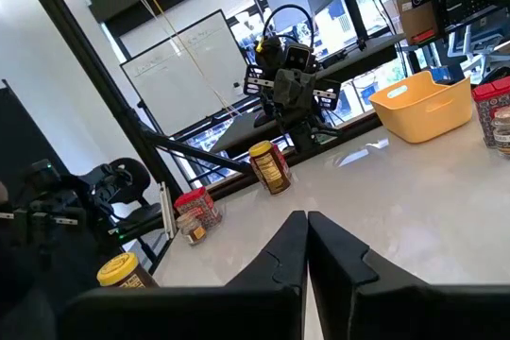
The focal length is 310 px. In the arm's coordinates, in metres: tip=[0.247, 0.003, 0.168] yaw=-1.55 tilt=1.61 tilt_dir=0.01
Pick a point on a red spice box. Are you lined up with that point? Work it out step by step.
Red spice box: pixel (507, 93)
Going straight down, the gripper lands: below the picture
Offset right in the picture ≈ 0.268 m
Offset up in the picture ≈ 0.307 m
Picture right, in the arm's axes = (cos(yaw), sin(yaw)) = (cos(-1.55), sin(-1.55)) = (0.021, -1.000)
Picture up, in the arm's axes = (-sin(yaw), cos(yaw)) = (1.000, 0.021)
Move = offset right · picture right + offset up · picture up = 0.268 · (0.021, -1.000) + 0.307 · (1.000, 0.021) = (0.313, -0.262) m
New position = tip + move = (0.247, 0.003) + (0.313, -0.262) = (0.560, -0.259) m
Length of the move = √(0.313² + (-0.262)²) = 0.408 m
Lined up (within 0.02 m)? 0.408 ≥ 0.02, so no
